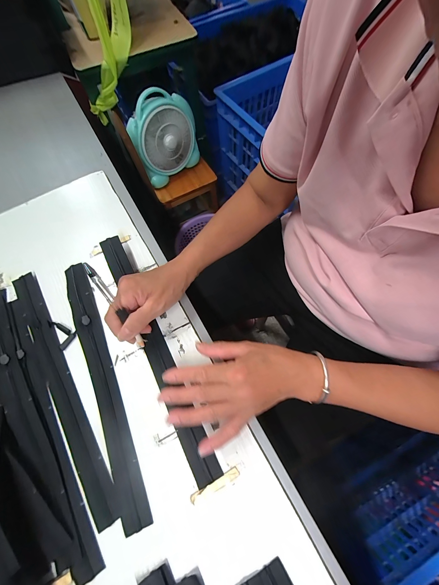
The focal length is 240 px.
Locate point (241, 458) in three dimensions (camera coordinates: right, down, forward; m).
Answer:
(0.025, 0.192, 0.281)

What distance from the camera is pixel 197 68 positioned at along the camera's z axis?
1.059 meters

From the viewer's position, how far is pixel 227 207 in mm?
397

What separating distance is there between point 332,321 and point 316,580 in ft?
0.922

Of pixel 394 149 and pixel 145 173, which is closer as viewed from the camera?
pixel 394 149

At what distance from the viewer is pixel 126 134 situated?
61.4cm

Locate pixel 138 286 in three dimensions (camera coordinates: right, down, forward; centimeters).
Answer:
(-9.7, -0.7, 29.0)

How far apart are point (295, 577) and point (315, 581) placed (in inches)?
0.78

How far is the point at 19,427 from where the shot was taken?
0.964 feet

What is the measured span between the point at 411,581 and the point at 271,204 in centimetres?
57.9

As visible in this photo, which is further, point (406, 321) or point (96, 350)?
point (96, 350)

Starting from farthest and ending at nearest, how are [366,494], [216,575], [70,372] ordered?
[366,494] → [70,372] → [216,575]

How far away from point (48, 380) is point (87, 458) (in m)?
0.111

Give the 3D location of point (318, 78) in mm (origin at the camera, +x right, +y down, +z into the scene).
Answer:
(84, -183, 207)

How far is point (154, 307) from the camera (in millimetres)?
296

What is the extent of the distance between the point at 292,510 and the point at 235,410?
4.67 inches

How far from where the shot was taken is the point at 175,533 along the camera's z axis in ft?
0.839

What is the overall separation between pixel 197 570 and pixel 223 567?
0.086ft

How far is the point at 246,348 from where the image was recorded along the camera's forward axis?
0.957 feet

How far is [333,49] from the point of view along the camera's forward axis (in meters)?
0.192

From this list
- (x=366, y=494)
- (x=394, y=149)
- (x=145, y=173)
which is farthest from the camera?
(x=145, y=173)

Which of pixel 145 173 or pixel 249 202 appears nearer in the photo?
pixel 249 202

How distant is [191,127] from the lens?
0.810m
